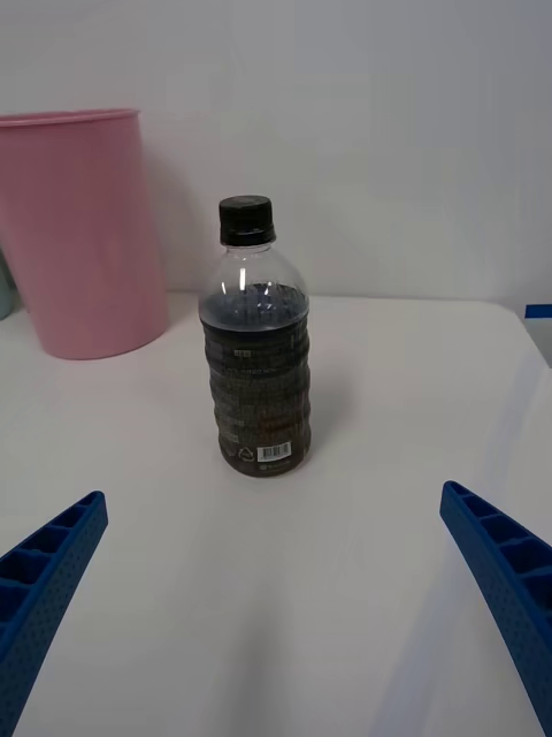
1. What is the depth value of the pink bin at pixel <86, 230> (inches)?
16.3in.
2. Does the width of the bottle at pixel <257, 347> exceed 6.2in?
No.
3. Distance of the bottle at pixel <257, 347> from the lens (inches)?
10.4in.
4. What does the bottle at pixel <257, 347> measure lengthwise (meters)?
0.185m.
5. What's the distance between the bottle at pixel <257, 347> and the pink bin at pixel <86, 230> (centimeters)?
24.8cm.
